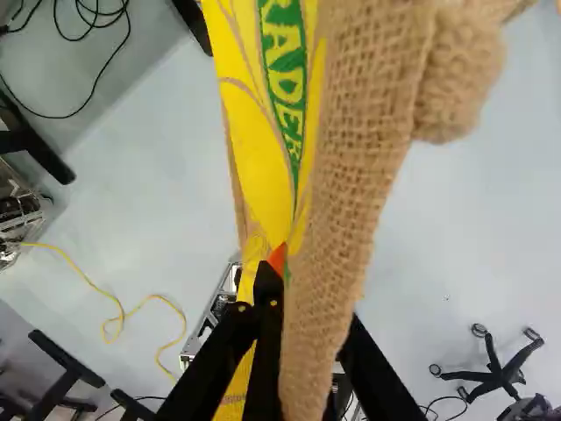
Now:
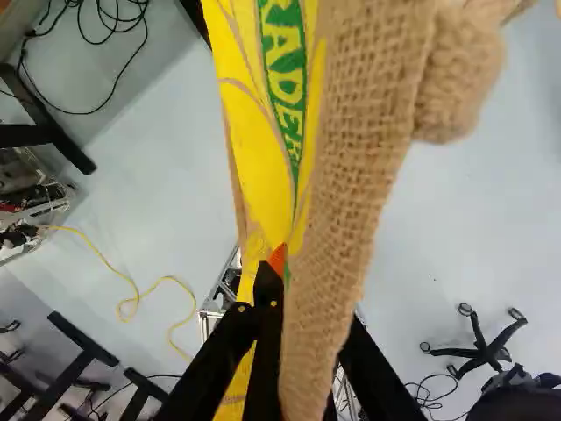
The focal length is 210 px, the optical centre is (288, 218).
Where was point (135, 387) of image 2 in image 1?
[122, 409]
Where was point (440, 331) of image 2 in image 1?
[451, 352]
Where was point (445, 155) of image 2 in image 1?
[463, 165]
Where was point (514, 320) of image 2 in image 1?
[530, 341]
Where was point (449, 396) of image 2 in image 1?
[458, 417]
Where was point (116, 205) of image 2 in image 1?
[97, 218]
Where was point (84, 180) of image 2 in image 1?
[62, 190]
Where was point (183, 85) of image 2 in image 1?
[170, 86]
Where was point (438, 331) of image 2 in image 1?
[449, 353]
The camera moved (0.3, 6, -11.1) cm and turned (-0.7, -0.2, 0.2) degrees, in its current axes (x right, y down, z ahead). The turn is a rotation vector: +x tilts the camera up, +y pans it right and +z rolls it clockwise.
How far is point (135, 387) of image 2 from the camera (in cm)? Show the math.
In image 1: (122, 409)
Lens distortion: too large to triangulate
Estimated depth ≈ 166.2 cm
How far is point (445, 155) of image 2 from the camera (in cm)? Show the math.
In image 1: (463, 165)
Lens distortion: small
Corrected for the turn = (463, 165) rotated by (0.7, 0.2, -0.2) degrees = (465, 161)
Disparity in x = 465 - 445 = 20 px
Pixels from centre = 465 - 288 = 177 px
Depth = (focal length · move right - pixels from centre · move ahead) / disparity = (210 · 0.3 - 177 · (-11.1)) / 20 = (63 - (-1964.7)) / 20 = 2027.7 / 20 = 101.4 cm
